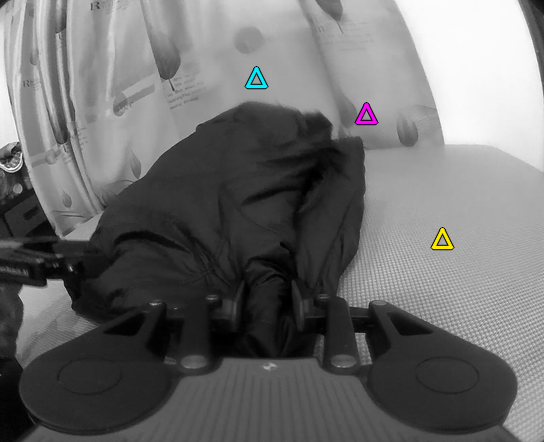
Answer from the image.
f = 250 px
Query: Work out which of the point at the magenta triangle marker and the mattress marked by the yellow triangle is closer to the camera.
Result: The mattress marked by the yellow triangle
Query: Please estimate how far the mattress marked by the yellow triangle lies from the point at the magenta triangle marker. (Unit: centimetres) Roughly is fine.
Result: 37 cm
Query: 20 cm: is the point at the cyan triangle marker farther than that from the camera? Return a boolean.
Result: True
